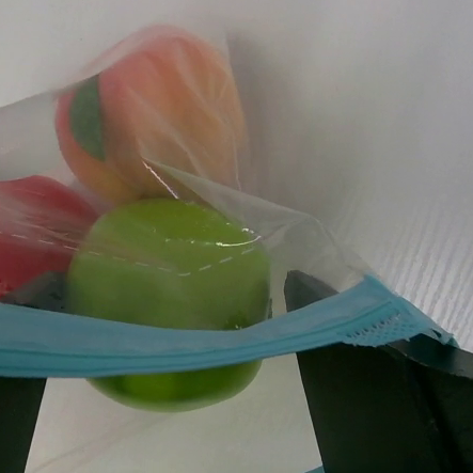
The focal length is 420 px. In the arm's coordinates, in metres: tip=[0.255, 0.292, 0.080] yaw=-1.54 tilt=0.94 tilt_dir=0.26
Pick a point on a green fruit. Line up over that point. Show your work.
Green fruit: at (168, 272)
Going straight down, the gripper lands at: (174, 279)
Gap right in the picture ≈ 0.005 m
Gap up in the picture ≈ 0.005 m
Picture right, in the arm's axes = (cos(yaw), sin(yaw)) = (cos(-1.54), sin(-1.54)) = (0.031, -1.000)
Picture up, in the arm's axes = (-sin(yaw), cos(yaw)) = (1.000, 0.031)
Move = gap right × picture right + gap up × picture up = 0.005 × (0.031, -1.000) + 0.005 × (1.000, 0.031) = (0.005, -0.005) m
Target = tip + move = (0.255, 0.292) + (0.005, -0.005) = (0.260, 0.287) m
Distance to move = √(0.005² + (-0.005)²) = 0.007 m
Lined up before moving (within 0.02 m)? 0.007 < 0.02, so yes
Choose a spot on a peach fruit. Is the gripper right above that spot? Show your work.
Peach fruit: at (152, 101)
Going straight down, the gripper lands at: (174, 279)
Gap right in the picture ≈ -0.012 m
Gap up in the picture ≈ 0.067 m
Picture right, in the arm's axes = (cos(yaw), sin(yaw)) = (cos(-1.54), sin(-1.54)) = (0.031, -1.000)
Picture up, in the arm's axes = (-sin(yaw), cos(yaw)) = (1.000, 0.031)
Move = gap right × picture right + gap up × picture up = -0.012 × (0.031, -1.000) + 0.067 × (1.000, 0.031) = (0.067, 0.014) m
Target = tip + move = (0.255, 0.292) + (0.067, 0.014) = (0.322, 0.306) m
Distance to move = √(0.067² + 0.014²) = 0.068 m
Lined up (within 0.02 m)? 0.068 ≥ 0.02, so no
